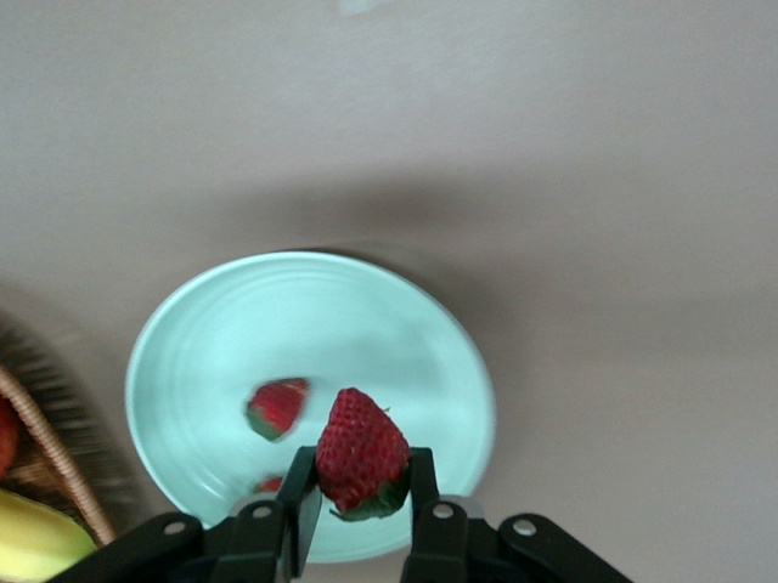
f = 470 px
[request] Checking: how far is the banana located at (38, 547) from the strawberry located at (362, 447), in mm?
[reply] 242 mm
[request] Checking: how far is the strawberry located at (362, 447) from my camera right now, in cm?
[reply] 14.5 cm
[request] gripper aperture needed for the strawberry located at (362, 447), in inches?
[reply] 1.2 in
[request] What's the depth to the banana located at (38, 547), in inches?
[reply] 10.3 in
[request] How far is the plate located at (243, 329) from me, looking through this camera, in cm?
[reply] 25.9 cm
